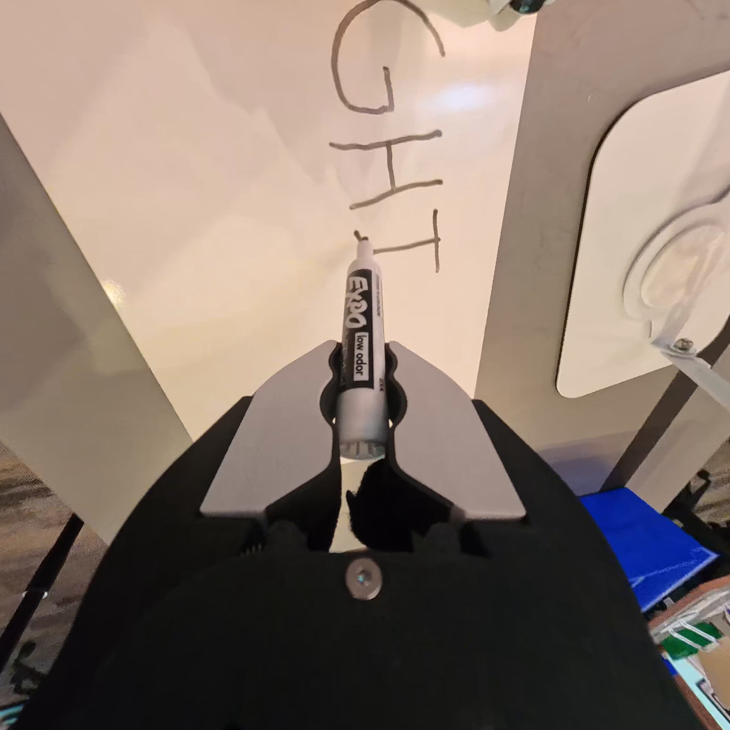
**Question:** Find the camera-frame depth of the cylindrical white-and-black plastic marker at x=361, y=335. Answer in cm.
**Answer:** 11.3

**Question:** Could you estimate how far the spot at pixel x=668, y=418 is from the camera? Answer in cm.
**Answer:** 36.4

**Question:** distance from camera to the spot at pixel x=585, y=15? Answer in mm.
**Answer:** 145

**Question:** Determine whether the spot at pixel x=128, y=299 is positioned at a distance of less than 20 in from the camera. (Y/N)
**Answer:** Y

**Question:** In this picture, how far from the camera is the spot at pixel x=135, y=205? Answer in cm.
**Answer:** 14.5

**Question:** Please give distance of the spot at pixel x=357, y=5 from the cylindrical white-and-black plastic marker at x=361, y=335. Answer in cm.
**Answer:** 13.8

